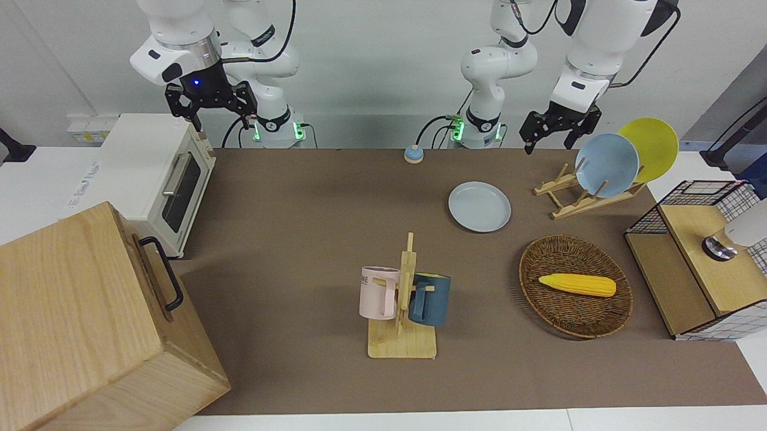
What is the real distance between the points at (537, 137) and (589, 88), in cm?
15.3
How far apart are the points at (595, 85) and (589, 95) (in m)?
0.02
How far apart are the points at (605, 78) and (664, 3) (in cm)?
14.0
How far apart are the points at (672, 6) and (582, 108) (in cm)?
20.8
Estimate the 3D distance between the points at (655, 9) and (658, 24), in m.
0.03
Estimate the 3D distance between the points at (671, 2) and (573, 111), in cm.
20.4
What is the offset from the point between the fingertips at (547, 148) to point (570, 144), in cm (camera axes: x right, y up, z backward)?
4.4, 0.6, 1.4
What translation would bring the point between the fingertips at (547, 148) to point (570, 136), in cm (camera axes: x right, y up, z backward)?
4.1, 2.3, 2.0
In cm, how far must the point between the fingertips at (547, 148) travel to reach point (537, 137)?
7.2
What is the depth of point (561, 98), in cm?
61.2
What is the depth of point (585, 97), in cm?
60.1
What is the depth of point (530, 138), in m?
0.74
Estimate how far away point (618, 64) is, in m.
0.59
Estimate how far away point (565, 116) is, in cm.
68.4
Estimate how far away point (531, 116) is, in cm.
71.8
